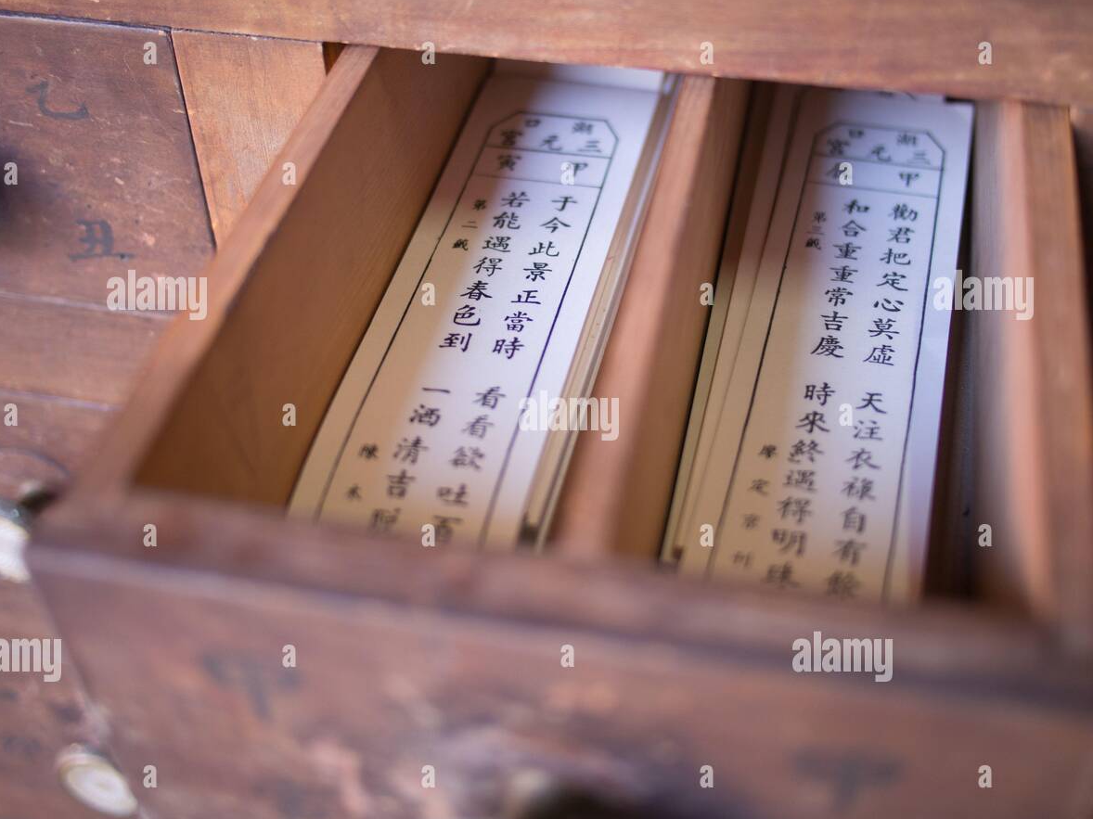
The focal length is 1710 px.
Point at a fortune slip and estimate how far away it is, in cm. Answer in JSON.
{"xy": [842, 358], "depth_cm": 48.3}
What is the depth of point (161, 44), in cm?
51.1
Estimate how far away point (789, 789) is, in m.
0.373
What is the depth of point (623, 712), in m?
0.365
